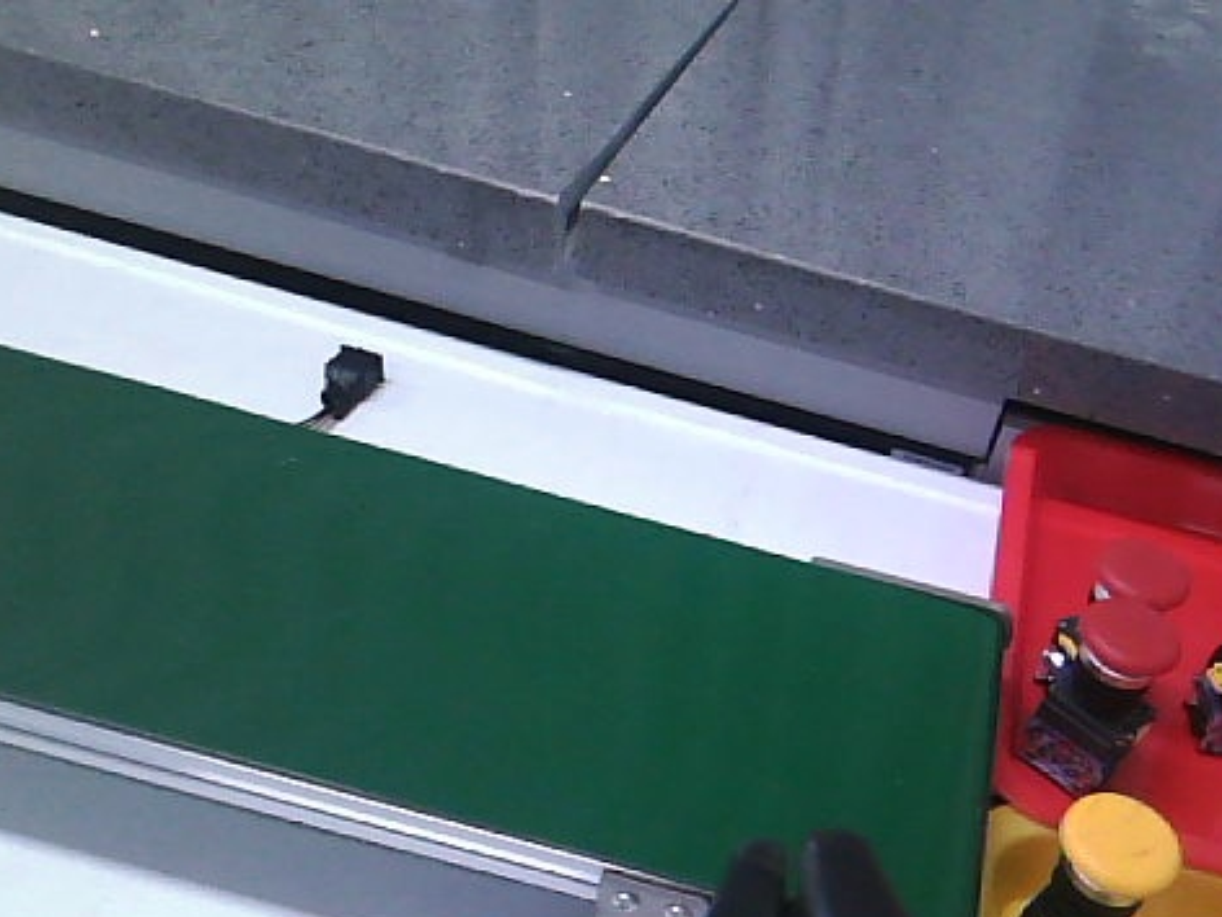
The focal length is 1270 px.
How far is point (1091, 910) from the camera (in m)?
0.405
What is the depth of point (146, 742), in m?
0.372
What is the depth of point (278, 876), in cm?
42.3
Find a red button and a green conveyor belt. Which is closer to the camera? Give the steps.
Red button: at (1143, 571), depth ≈ 49.3 cm
Green conveyor belt: at (205, 576), depth ≈ 41.9 cm
Compare the depths: 41.9 < 49.3
Closer to the camera: green conveyor belt
